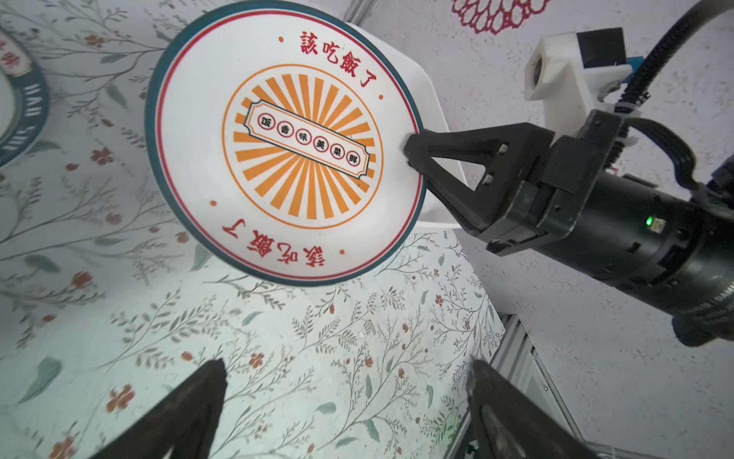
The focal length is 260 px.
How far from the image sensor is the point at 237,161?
0.15 meters

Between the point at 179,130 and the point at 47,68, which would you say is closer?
the point at 179,130

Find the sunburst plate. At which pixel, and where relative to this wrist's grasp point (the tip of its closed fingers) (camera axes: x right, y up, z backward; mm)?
(284, 150), offset (-42, 96, -68)

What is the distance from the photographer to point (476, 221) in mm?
162

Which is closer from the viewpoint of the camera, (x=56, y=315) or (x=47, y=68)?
(x=56, y=315)

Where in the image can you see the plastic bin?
(432,115)

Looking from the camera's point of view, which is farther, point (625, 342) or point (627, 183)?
point (625, 342)

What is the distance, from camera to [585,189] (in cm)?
11.9

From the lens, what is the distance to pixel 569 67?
0.534ft

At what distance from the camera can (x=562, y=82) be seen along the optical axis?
0.17 m

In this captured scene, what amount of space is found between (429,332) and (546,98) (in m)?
0.33

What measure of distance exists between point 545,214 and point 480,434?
0.10 meters

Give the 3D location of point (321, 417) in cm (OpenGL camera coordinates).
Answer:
(-3.0, -19.2, -27.6)

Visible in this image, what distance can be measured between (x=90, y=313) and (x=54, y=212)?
0.273 feet

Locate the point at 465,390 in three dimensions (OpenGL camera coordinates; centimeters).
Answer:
(18.5, -24.4, -40.8)

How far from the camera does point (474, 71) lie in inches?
19.38

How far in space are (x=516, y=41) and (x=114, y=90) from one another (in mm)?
578

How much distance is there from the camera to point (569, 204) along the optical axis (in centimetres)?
12.0

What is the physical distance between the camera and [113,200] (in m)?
0.23
